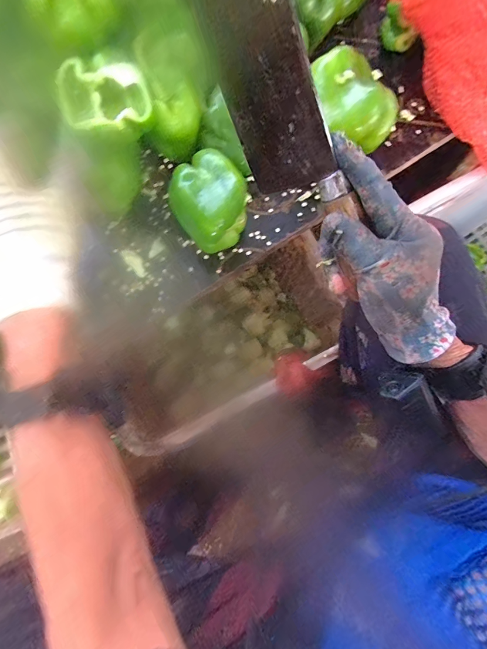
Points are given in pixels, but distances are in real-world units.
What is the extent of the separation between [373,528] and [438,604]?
3.01 inches

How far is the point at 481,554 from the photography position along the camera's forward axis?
12.33 inches

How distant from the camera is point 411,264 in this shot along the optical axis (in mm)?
221

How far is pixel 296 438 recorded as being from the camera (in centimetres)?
61.4

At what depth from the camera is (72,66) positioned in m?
0.303

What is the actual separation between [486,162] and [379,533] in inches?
19.06

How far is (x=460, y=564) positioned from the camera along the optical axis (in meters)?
0.318

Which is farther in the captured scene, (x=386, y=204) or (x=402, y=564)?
(x=402, y=564)

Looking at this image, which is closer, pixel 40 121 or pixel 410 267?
pixel 410 267

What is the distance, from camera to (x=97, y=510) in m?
0.210

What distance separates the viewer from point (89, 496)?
210 mm

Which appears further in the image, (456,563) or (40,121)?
(40,121)

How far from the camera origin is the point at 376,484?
0.569 meters

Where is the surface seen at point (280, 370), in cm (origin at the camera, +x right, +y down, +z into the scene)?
(5.0, 6.2, 44.6)

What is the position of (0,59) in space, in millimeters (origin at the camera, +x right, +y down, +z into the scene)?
(-230, -251, 314)

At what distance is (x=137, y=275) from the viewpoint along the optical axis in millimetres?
361

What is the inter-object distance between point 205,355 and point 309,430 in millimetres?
237

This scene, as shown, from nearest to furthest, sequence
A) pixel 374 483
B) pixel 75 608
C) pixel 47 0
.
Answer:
pixel 75 608, pixel 47 0, pixel 374 483

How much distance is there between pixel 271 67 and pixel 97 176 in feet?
0.629

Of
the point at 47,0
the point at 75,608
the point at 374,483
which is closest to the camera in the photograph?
the point at 75,608

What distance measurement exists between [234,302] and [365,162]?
44.5 cm

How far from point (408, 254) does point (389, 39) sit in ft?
1.362

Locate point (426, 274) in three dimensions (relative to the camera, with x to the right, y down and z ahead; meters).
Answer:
(0.124, -0.034, 0.225)
